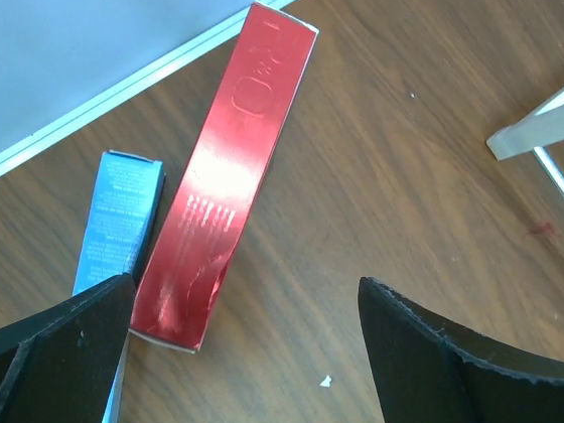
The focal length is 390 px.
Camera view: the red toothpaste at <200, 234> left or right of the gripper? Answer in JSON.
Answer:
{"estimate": "left"}
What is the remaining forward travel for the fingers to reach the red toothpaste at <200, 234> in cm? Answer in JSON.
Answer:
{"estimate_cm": 4.7}
